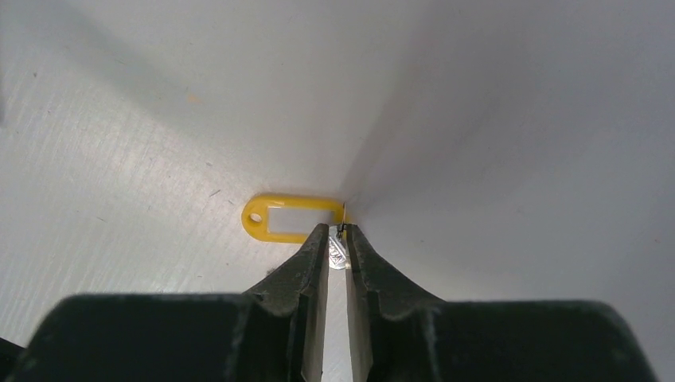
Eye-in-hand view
I want to know how far the yellow key @ (290, 216) is from the point at (429, 68). (Unit: cm) 8.7
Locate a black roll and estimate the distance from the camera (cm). Not in this picture
The point at (156, 282) — depth? (Unit: cm) 16.6
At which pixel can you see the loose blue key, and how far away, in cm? No loose blue key in this image
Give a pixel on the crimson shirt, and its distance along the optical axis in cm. No crimson shirt visible
i need the depth for the point at (346, 68)
(Unit: cm) 13.8
